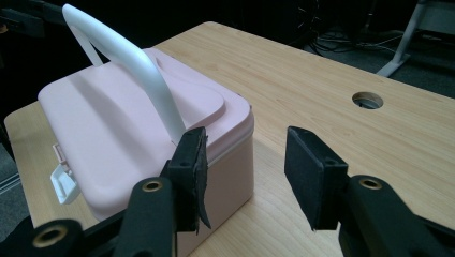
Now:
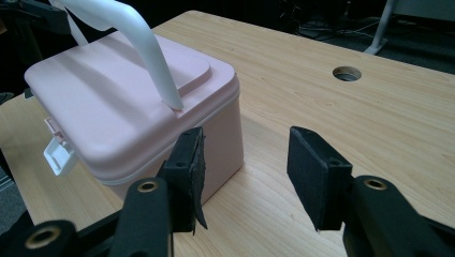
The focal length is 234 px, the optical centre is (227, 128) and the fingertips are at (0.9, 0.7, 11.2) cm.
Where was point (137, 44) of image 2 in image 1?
[147, 88]
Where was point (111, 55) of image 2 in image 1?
[124, 80]
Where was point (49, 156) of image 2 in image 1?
[56, 181]
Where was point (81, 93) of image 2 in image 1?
[90, 123]
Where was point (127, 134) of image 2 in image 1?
[132, 177]
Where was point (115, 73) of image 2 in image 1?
[126, 102]
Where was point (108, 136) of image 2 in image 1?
[113, 178]
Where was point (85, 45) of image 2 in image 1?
[99, 66]
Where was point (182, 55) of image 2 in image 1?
[196, 85]
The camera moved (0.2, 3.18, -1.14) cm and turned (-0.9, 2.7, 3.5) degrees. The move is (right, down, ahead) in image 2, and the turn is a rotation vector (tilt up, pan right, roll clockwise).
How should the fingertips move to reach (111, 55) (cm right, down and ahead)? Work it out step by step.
Same point in image 1: (124, 80)
Lens distortion: small
With the camera's turn undone = (124, 80) rotated by (0.9, -2.7, -3.5) degrees = (107, 82)
Shift in y = 82 - 55 = 27 px
Pixels from centre = 82 - 128 = -46 px
Depth = (focal length * move down - pixels from centre * move ahead) / shift = (234 * 3.18 - (-46) * (-1.14)) / 27 = (744.12 - 52.44) / 27 = 691.68 / 27 = 25.6 cm
Right of the camera: about -12.8 cm
Down from the camera: about -8.1 cm
Offset = (right, down, depth) - fingertips = (-12.8, -8.1, 25.6) - (0.9, 0.7, 11.2) = (-13.7, -8.8, 14.4) cm
Between the fingers? no
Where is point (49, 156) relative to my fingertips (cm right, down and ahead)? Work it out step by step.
Same point in image 1: (56, 181)
Lens distortion: small
With the camera's turn undone = (56, 181) rotated by (0.9, -2.7, -3.5) degrees = (43, 190)
Shift in y = 190 - 156 = 34 px
Pixels from centre = 190 - 128 = 62 px
Depth = (focal length * move down - pixels from centre * move ahead) / shift = (234 * 3.18 - 62 * (-1.14)) / 34 = (744.12 - (-70.68)) / 34 = 814.8 / 34 = 24.0 cm
Right of the camera: about -18.4 cm
Down from the camera: about 3.0 cm
Offset = (right, down, depth) - fingertips = (-18.4, 3.0, 24.0) - (0.9, 0.7, 11.2) = (-19.3, 2.3, 12.8) cm
Between the fingers? no
